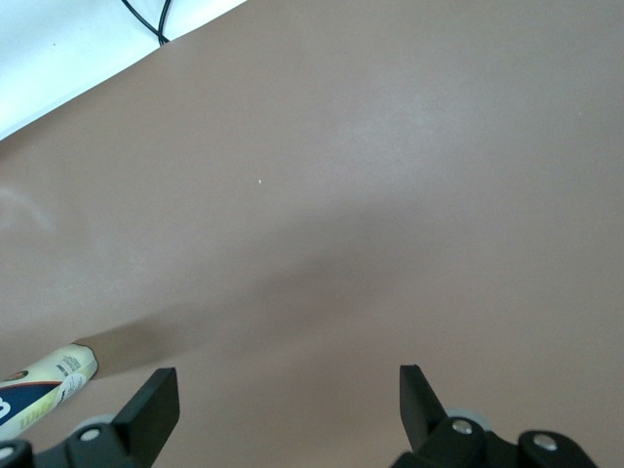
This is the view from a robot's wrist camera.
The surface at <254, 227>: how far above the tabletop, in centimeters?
0.0 cm
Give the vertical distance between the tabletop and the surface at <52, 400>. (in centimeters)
10.5 cm
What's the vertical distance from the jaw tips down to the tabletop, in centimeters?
40.5 cm
